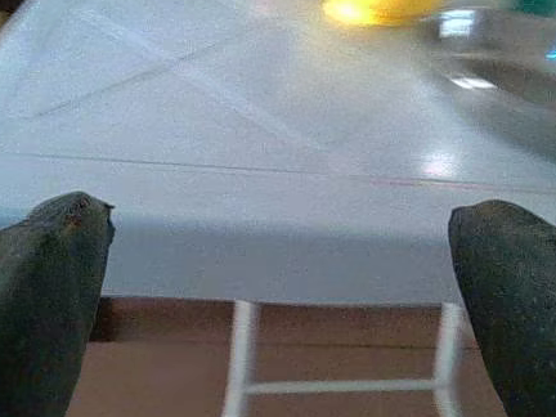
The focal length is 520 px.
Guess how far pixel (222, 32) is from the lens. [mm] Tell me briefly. Pixel (222, 32) appears at a camera distance of 303 millimeters.
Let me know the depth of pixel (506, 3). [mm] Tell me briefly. The camera's distance to pixel (506, 3) comes out to 421 millimeters.
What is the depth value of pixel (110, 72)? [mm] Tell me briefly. Pixel (110, 72) is at a depth of 242 millimeters.
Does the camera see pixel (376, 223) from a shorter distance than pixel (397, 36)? Yep
